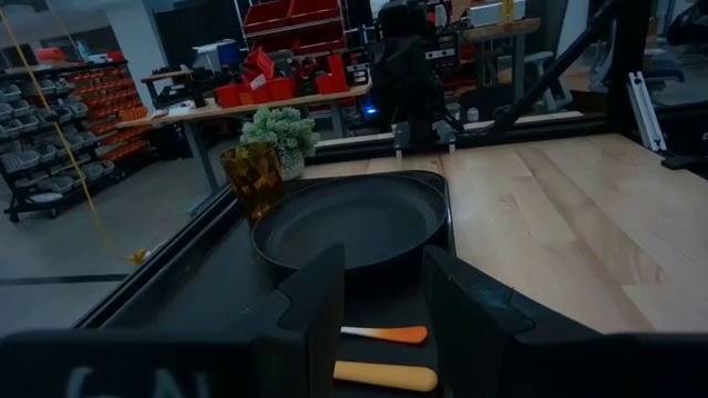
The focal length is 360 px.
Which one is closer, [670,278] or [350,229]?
[670,278]

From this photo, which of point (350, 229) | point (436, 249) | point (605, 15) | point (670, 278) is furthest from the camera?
point (605, 15)

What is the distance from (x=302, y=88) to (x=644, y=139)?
189.5 cm

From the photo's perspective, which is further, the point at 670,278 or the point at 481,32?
the point at 481,32

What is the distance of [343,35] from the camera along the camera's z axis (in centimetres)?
356.1

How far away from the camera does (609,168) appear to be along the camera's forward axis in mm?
532

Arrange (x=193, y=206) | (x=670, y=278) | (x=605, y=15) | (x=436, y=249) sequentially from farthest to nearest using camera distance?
(x=193, y=206)
(x=605, y=15)
(x=670, y=278)
(x=436, y=249)

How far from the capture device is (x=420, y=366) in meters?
0.276

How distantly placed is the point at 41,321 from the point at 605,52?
258.1cm

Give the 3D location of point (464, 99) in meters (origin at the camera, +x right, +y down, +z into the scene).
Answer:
(0.765, -0.691, 2.496)

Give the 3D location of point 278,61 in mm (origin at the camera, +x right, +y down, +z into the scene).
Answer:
(-482, -875, 2300)

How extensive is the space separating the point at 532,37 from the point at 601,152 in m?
1.830

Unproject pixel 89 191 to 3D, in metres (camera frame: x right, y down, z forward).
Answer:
(-2.597, -0.071, 3.521)

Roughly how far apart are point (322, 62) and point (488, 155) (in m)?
1.806

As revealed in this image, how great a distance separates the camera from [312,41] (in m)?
3.668

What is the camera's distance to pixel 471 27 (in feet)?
6.656

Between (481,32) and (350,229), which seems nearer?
(350,229)

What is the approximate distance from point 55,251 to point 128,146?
1.754 metres

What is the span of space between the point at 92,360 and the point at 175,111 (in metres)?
2.829

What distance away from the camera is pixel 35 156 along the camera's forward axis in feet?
10.433

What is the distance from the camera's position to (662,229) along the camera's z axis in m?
0.380

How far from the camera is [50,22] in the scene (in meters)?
3.838

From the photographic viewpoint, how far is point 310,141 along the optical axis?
68.2cm
